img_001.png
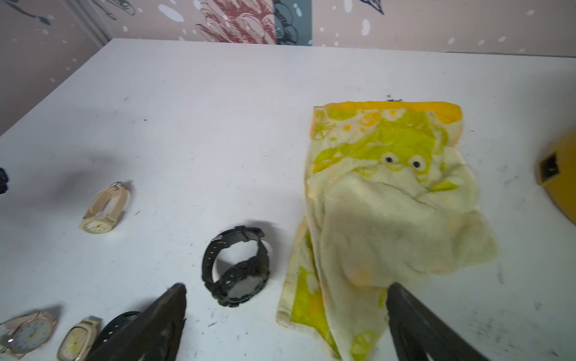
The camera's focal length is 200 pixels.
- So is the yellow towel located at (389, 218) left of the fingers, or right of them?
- The yellow towel located at (389, 218)? right.
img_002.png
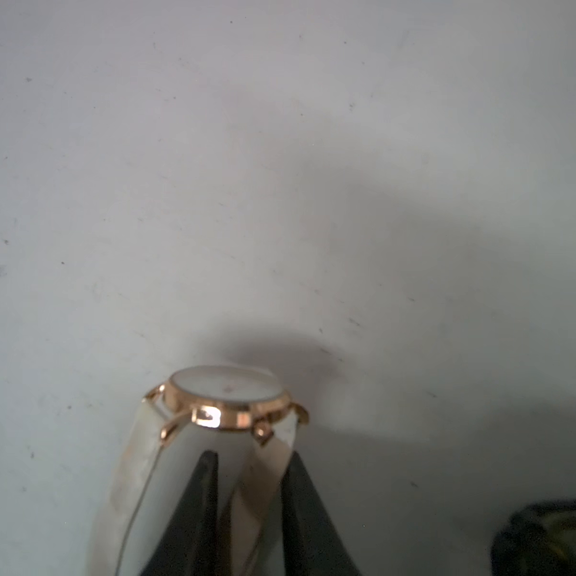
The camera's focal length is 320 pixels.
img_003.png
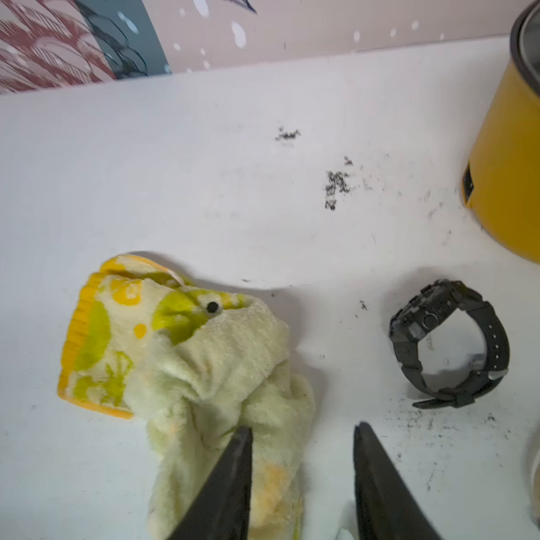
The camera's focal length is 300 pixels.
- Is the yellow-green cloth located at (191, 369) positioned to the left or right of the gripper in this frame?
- Left for the yellow-green cloth located at (191, 369).
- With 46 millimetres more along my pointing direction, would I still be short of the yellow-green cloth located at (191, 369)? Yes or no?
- Yes.
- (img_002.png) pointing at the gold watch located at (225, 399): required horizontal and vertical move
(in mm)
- Slide 7 millimetres left and 23 millimetres up.
